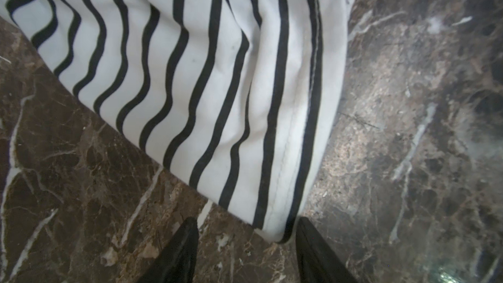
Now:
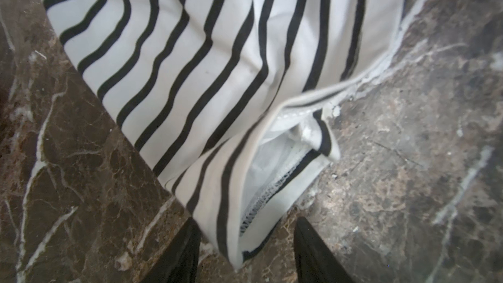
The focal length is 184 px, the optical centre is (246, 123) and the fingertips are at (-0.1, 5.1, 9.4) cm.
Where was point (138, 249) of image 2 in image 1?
[123, 243]
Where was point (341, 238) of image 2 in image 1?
[313, 204]
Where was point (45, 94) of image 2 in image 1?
[13, 99]
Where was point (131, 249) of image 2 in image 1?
[116, 243]
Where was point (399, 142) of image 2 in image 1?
[356, 108]
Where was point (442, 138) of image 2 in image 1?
[393, 100]
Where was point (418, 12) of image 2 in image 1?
out of view
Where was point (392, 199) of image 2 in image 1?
[355, 162]
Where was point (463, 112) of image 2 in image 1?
[409, 74]
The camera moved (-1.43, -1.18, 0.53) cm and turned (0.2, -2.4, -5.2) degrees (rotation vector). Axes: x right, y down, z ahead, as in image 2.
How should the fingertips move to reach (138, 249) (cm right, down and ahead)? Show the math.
Match in image 1: (123, 243)
Lens distortion: small
Without the rotation = (123, 243) rotated by (-0.2, 2.4, 5.2) degrees = (124, 230)
Parallax in y = 230 - 249 = -19 px
Pixels from centre = 230 - 123 = 107 px
Depth = (focal length × move down - pixels from centre × move ahead) / parallax = (184 × (-1.18) - 107 × 0.53) / (-19) = (-217.12 - 56.71) / (-19) = -273.83 / (-19) = 14.4 cm
Right of the camera ≈ -8.5 cm
Down from the camera ≈ 9.3 cm
Offset = (right, down, depth) - fingertips = (-8.5, 9.3, 14.4) - (-0.1, 5.1, 9.4) = (-8.4, 4.2, 5.0) cm
Between the fingers? no
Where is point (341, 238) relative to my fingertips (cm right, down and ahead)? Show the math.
Match in image 1: (313, 204)
Lens distortion: small
Without the rotation = (313, 204) rotated by (-0.2, 2.4, 5.2) degrees = (314, 212)
Parallax in x = 314 - 341 = -27 px
Pixels from centre = 314 - 246 = 68 px
Depth = (focal length × move right - pixels from centre × move ahead) / parallax = (184 × (-1.43) - 68 × 0.53) / (-27) = (-263.12 - 36.04) / (-27) = -299.16 / (-27) = 11.1 cm
Right of the camera ≈ 5.8 cm
Down from the camera ≈ 6.5 cm
Offset = (right, down, depth) - fingertips = (5.8, 6.5, 11.1) - (-0.1, 5.1, 9.4) = (5.9, 1.4, 1.7) cm
Between the fingers? no
